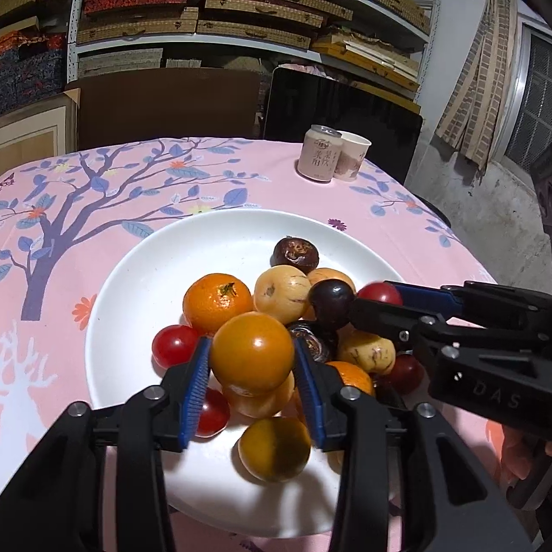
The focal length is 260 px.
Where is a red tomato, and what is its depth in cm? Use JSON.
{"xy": [173, 345], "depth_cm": 14.0}
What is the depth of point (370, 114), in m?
1.080
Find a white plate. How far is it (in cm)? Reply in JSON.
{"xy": [140, 296], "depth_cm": 17.6}
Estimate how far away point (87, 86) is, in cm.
72.6
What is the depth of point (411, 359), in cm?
15.4
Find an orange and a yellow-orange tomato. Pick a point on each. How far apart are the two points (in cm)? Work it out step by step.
Orange: pixel (216, 297), depth ≈ 15.6 cm
Yellow-orange tomato: pixel (251, 351), depth ≈ 9.9 cm
Difference in the image plane ≈ 2.7 cm
Depth difference = 15.6 - 9.9 = 5.7 cm
Total distance = sqrt(difference in the image plane^2 + depth difference^2) = sqrt(2.7^2 + 5.7^2) = 6.3 cm
